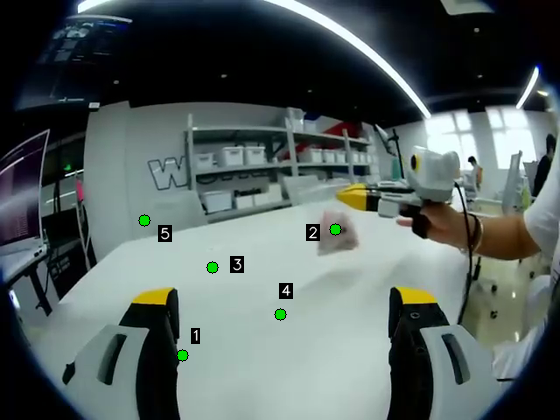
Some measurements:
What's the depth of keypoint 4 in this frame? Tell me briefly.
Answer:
19.3 centimeters, roughly.
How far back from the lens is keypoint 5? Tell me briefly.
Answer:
Roughly 161.6 centimeters.
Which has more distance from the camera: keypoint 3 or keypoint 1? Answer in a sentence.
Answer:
Keypoint 3, it's more distant.
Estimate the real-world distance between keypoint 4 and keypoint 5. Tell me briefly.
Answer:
Roughly 211.9 centimeters.
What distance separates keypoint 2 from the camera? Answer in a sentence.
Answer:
The camera is 25.6 centimeters from keypoint 2.
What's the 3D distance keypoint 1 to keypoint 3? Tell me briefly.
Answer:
About 24.7 centimeters.
